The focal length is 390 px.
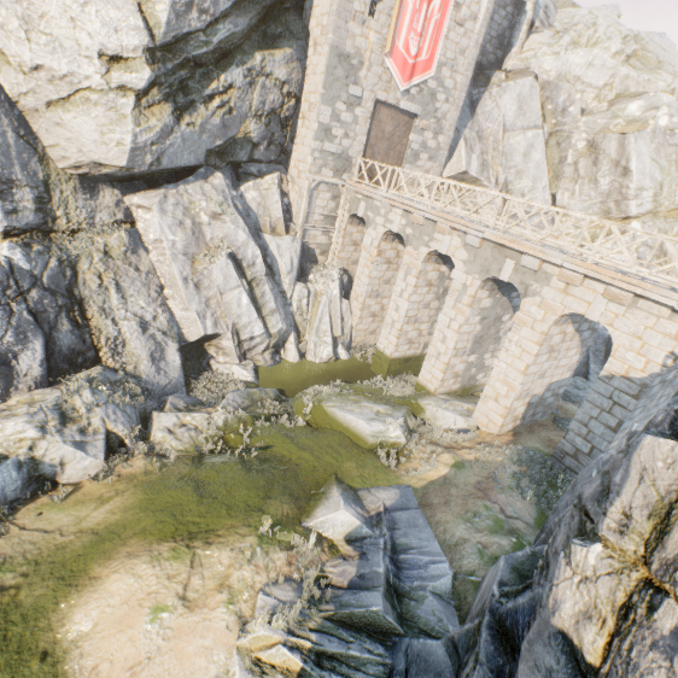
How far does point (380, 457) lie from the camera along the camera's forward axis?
1227 centimetres

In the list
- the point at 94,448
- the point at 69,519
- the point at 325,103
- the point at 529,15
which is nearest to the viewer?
the point at 69,519

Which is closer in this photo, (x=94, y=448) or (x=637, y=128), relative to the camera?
(x=94, y=448)

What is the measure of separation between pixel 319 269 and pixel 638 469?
18.4m

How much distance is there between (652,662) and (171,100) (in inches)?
718

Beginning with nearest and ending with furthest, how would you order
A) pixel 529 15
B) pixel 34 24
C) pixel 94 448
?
pixel 94 448 → pixel 34 24 → pixel 529 15

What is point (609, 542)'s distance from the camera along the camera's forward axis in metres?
3.80

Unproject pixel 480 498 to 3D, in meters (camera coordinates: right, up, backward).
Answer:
(4.04, -4.53, -11.04)

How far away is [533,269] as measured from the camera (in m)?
12.3

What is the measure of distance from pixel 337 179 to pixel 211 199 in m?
6.74

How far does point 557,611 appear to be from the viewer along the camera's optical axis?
3974 millimetres

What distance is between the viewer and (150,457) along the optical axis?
11530 millimetres

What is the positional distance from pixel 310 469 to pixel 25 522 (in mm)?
7184

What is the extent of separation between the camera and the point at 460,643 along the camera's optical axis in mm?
6408

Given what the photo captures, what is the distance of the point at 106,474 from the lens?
11.2 metres

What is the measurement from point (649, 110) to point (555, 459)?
24.9 meters

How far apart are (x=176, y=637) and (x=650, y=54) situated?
40101 mm

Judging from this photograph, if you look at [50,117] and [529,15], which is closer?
[50,117]

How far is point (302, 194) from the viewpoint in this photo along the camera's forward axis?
63.1 ft

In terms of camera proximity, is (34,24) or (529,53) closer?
(34,24)

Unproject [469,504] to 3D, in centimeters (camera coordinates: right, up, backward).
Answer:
(365, -460, -1081)

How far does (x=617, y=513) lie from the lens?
12.5ft

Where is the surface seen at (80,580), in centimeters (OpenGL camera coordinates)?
(-554, -518, -846)
